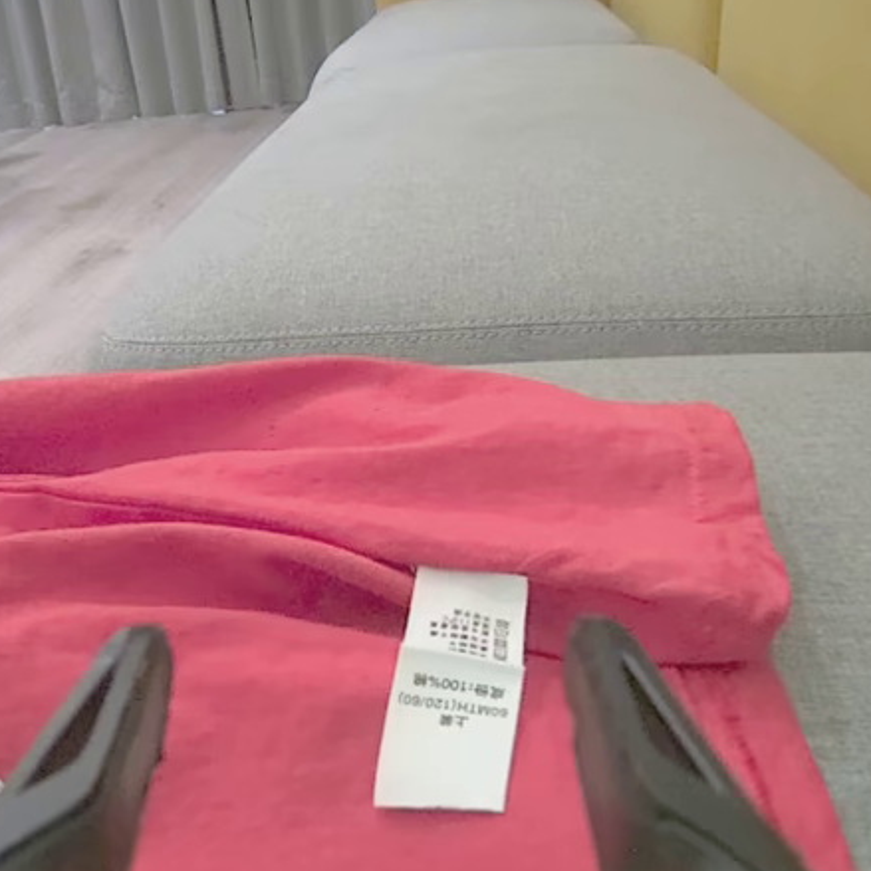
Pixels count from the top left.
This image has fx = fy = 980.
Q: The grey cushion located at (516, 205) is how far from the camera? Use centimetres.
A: Around 64cm
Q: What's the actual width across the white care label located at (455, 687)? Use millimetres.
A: Around 25mm
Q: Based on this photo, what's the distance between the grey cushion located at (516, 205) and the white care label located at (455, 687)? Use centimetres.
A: Around 53cm
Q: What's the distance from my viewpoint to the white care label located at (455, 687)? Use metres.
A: Around 0.19m
